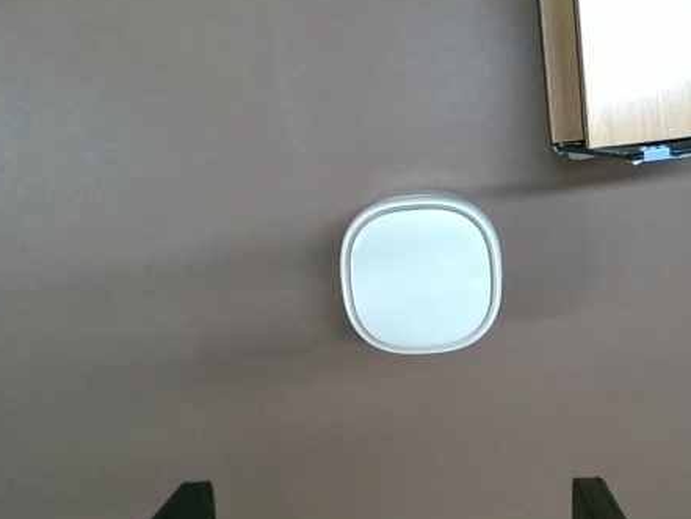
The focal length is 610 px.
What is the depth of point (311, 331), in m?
0.65
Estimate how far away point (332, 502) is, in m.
0.69
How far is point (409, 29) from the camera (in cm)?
58.5
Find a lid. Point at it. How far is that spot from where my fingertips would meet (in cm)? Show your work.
Where the fingertips would meet: at (399, 473), depth: about 15.5 cm
Lid: at (422, 253), depth: about 49.2 cm
Ahead = object depth - fingertip depth = 49.2 - 15.5 = 33.7 cm
Right of the fingertips: about -0.3 cm
Down from the fingertips: about -6.4 cm
Straight-line distance = sqrt(ahead^2 + right^2 + down^2) = sqrt(33.7^2 + (-0.3)^2 + (-6.4)^2) = 34.3 cm
